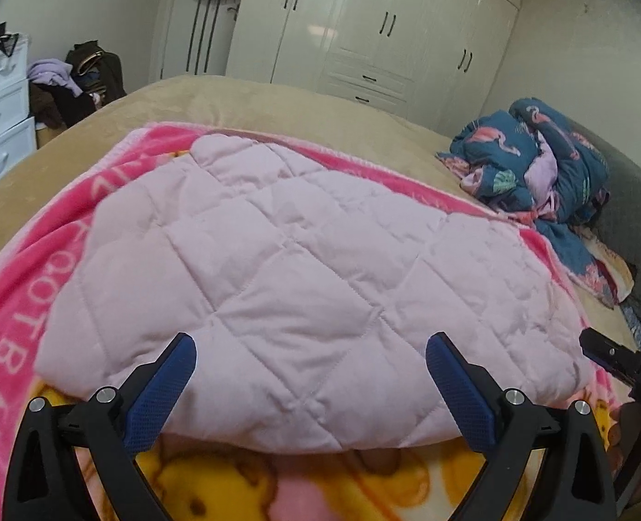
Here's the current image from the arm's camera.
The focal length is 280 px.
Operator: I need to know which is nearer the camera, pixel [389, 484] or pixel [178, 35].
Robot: pixel [389, 484]
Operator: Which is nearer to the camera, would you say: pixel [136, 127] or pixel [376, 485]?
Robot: pixel [376, 485]
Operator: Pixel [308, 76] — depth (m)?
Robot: 2.003
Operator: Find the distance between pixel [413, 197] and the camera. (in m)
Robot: 0.546
